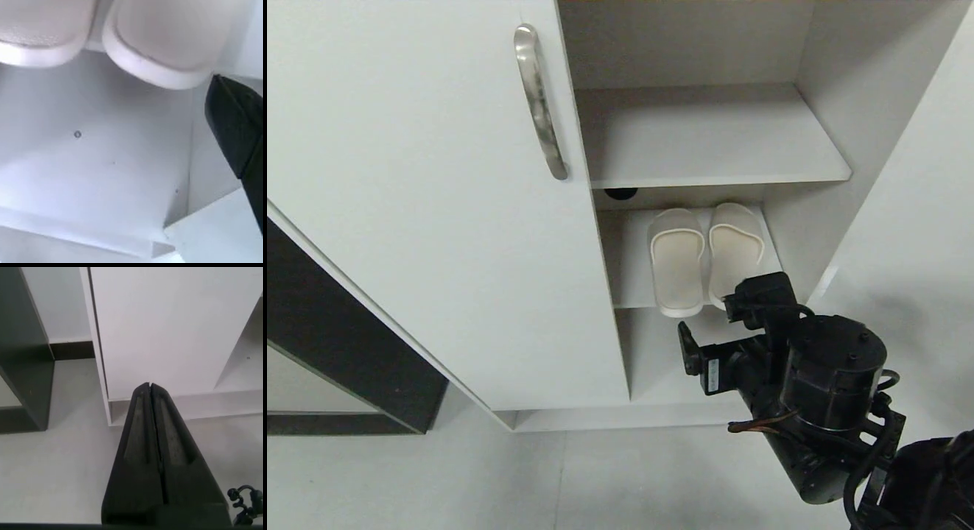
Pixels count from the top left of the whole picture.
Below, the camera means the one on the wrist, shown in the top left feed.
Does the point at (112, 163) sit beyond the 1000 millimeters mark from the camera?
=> No.
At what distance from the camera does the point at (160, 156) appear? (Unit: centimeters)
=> 45.5 centimeters.
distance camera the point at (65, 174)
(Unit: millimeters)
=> 428 millimeters.
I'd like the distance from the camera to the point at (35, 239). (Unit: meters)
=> 0.510 meters.
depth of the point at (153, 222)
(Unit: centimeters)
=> 42.9 centimeters.
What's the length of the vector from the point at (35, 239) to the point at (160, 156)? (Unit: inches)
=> 7.8 inches.
